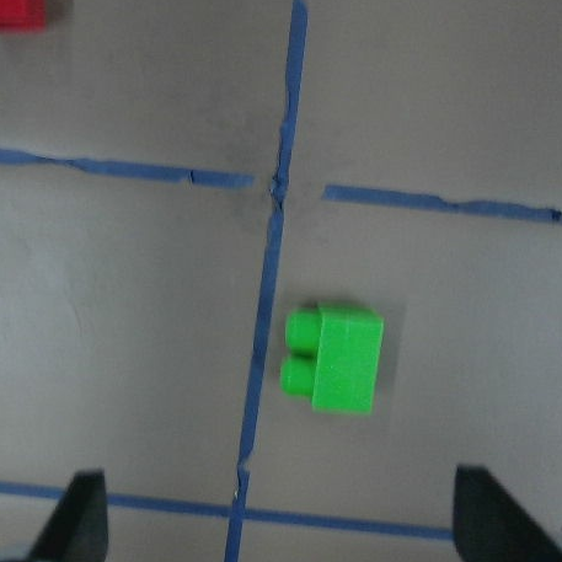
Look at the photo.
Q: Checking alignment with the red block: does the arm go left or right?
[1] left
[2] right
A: [1]
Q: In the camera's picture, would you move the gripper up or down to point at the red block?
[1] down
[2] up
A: [2]
